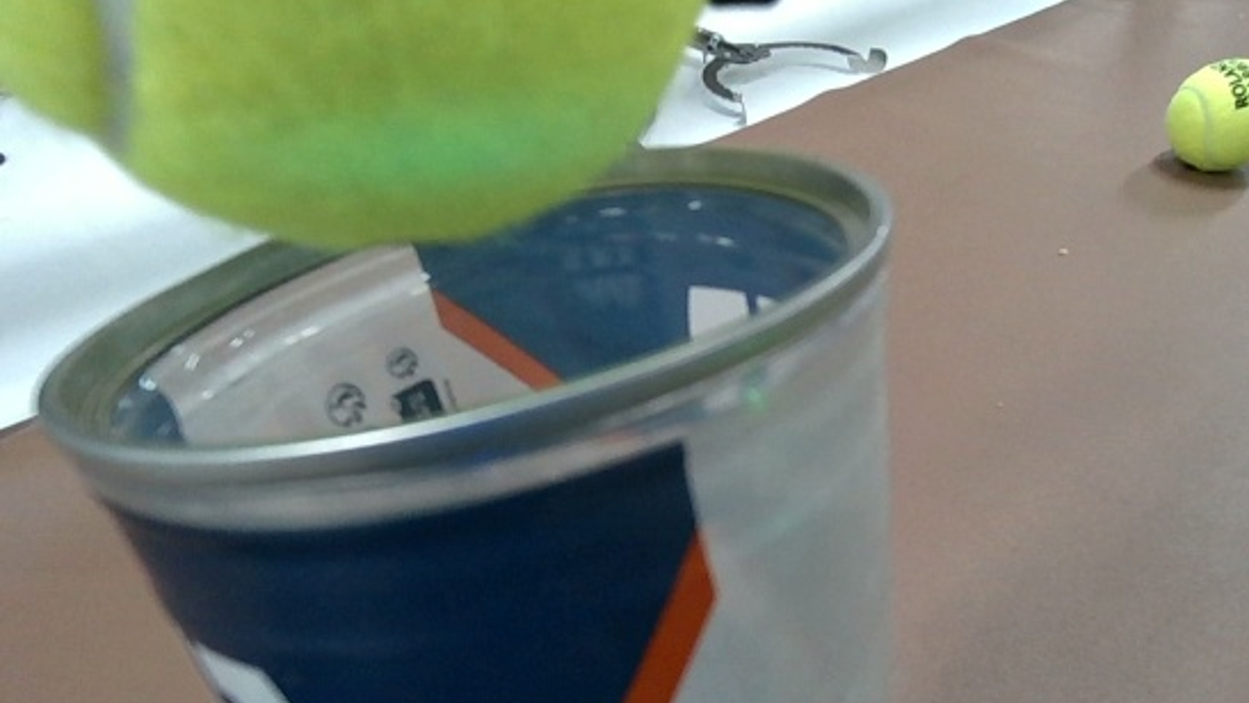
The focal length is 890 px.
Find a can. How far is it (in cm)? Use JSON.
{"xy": [505, 519], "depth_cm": 6.3}
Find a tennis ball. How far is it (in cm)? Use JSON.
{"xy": [1229, 108], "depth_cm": 54.9}
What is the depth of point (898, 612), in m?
0.314
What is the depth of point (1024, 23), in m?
0.854
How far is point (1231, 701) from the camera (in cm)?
28.3
